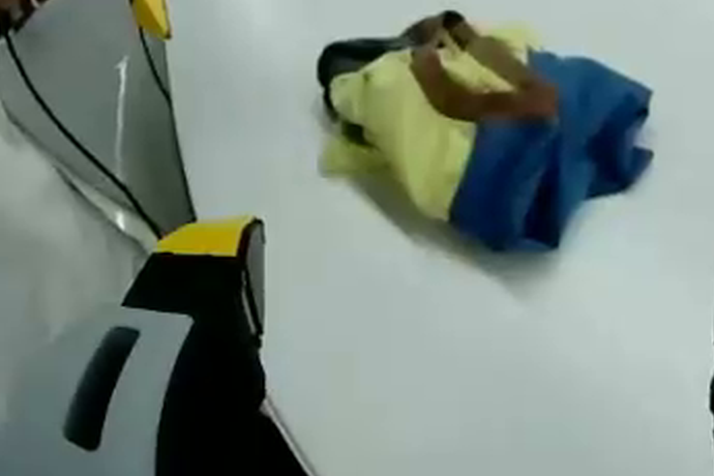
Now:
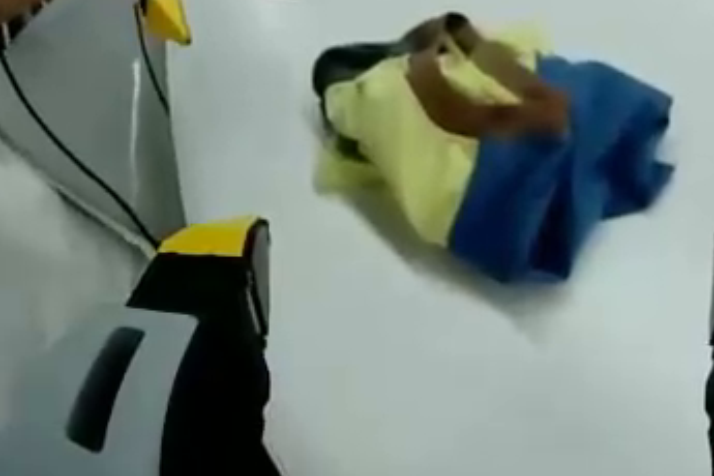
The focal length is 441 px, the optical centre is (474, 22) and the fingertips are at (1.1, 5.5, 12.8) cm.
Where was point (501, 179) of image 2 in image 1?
[497, 160]
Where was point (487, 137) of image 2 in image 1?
[484, 122]
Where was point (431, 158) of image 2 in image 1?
[433, 141]
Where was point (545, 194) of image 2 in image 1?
[535, 175]
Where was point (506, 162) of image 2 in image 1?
[500, 145]
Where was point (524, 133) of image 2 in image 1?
[517, 120]
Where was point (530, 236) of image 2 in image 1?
[523, 212]
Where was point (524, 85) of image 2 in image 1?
[517, 77]
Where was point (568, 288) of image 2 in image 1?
[557, 258]
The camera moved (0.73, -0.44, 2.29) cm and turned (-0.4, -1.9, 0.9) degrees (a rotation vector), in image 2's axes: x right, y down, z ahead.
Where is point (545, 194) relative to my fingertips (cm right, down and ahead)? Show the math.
Same point in image 1: (535, 175)
Lens distortion: too large to triangulate
Estimated depth ≈ 18.4 cm
Right of the camera ≈ 3.2 cm
Down from the camera ≈ 7.7 cm
From the fingertips = (right, down, depth) − fingertips = (3.2, 7.7, 18.4) − (1.1, 5.5, 12.8) = (2.1, 2.2, 5.6) cm
Would closing now pinch that exact spot? no
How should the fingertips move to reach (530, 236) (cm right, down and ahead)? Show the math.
Same point in image 1: (523, 212)
Lens distortion: too large to triangulate
Estimated depth ≈ 17.5 cm
Right of the camera ≈ 2.4 cm
Down from the camera ≈ 9.4 cm
From the fingertips = (right, down, depth) − fingertips = (2.4, 9.4, 17.5) − (1.1, 5.5, 12.8) = (1.3, 3.9, 4.7) cm
Would closing now pinch that exact spot? no
